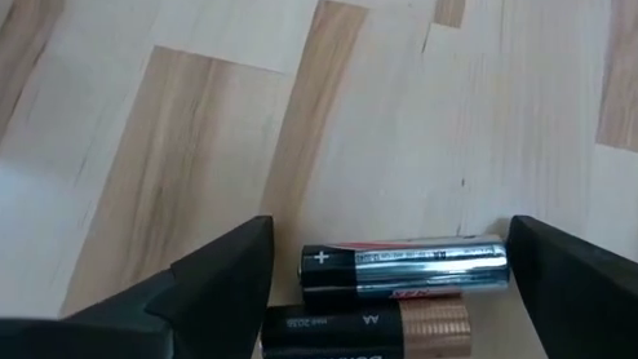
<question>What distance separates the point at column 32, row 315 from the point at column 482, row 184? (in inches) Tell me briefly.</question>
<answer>My estimate is 5 inches.</answer>
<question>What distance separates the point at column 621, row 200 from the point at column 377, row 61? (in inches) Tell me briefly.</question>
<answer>My estimate is 3 inches.</answer>
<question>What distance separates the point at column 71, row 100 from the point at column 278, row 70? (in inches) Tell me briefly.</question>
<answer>My estimate is 2 inches.</answer>
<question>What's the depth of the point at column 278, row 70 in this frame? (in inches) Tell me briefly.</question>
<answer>Roughly 5 inches.</answer>
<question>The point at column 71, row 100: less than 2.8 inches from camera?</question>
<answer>no</answer>
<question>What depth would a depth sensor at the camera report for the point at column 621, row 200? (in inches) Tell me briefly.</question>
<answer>It's 4 inches away.</answer>
